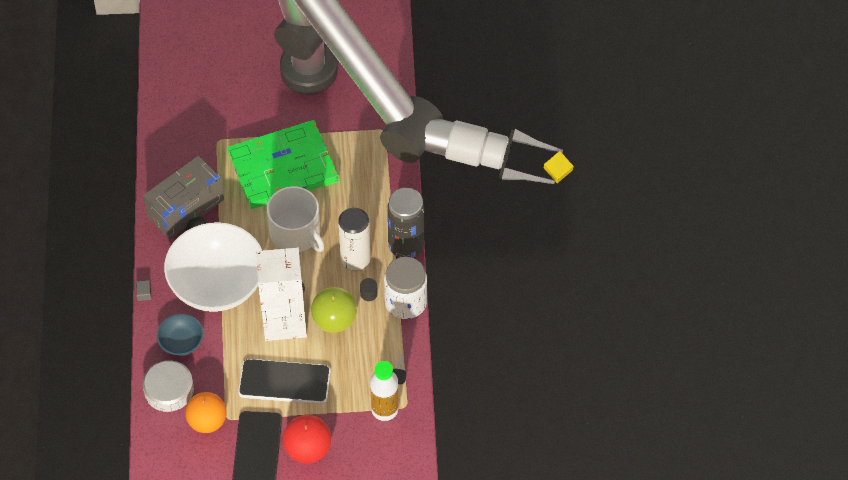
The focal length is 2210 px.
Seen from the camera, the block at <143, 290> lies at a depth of 387 centimetres.
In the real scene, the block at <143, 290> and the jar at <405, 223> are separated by 48 centimetres, point to point.
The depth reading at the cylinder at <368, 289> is 386 centimetres.
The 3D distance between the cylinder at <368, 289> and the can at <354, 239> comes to 10 centimetres.
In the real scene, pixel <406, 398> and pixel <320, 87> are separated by 66 centimetres, point to point.
